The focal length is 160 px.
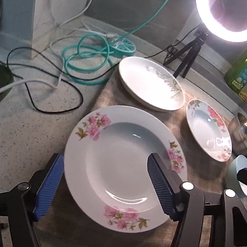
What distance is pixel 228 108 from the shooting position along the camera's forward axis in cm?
61.2

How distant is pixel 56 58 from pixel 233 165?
1.708ft

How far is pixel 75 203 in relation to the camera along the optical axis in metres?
0.18

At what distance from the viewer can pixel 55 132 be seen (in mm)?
256

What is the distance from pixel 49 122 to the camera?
262 millimetres

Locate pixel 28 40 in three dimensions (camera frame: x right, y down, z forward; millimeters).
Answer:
(-236, -210, 294)

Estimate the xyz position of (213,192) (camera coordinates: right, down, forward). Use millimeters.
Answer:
(208, 158, 286)

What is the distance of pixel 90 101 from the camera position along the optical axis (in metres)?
0.33

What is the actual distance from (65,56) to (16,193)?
0.40m

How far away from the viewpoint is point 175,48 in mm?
515

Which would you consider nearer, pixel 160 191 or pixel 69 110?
pixel 160 191

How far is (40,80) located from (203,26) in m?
0.49

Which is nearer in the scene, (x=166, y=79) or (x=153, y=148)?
(x=153, y=148)

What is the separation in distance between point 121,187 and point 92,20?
1.861 feet

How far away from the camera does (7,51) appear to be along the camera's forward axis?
0.30 metres

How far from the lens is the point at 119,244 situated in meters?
0.17

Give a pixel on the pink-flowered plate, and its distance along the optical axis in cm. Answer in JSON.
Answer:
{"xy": [125, 167], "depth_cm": 24.5}
